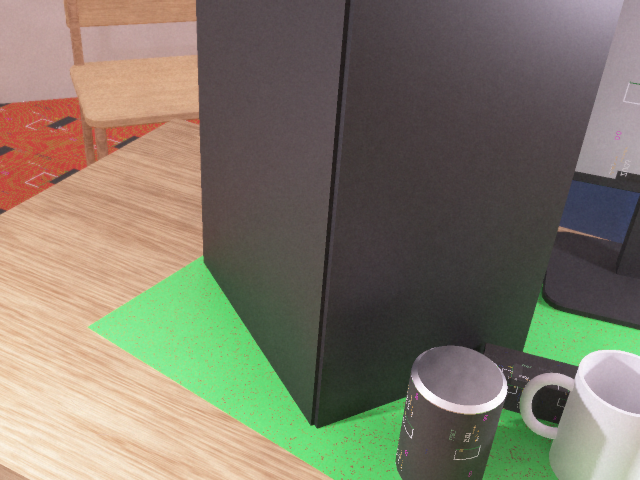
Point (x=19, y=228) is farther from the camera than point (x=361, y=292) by 31 cm.
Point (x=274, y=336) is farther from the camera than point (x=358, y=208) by 15 cm.
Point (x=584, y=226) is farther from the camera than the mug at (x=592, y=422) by 63 cm.
